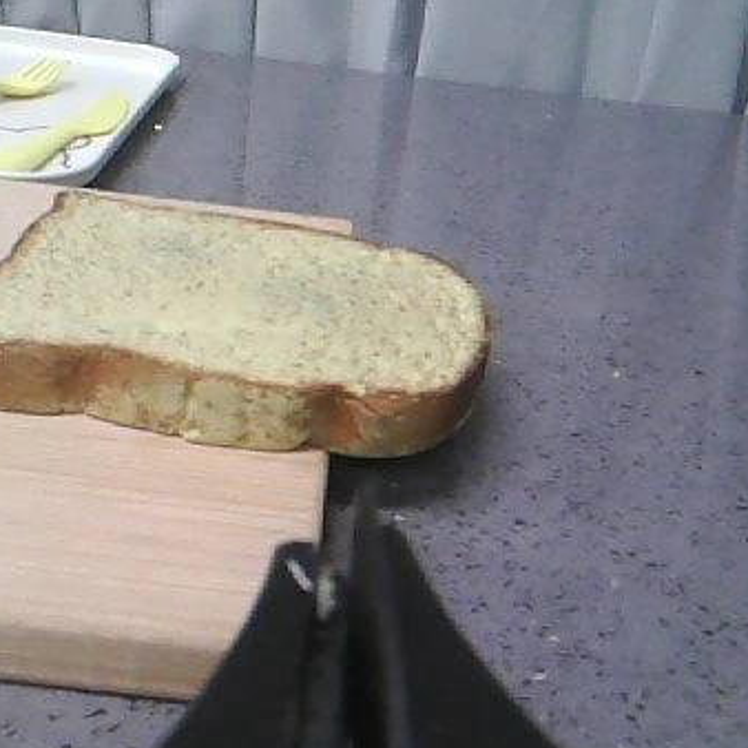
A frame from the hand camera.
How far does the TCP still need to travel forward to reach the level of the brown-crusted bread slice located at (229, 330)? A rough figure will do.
about 17 centimeters
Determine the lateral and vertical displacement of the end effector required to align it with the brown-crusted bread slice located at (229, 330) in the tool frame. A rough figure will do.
left 3 centimeters, down 3 centimeters
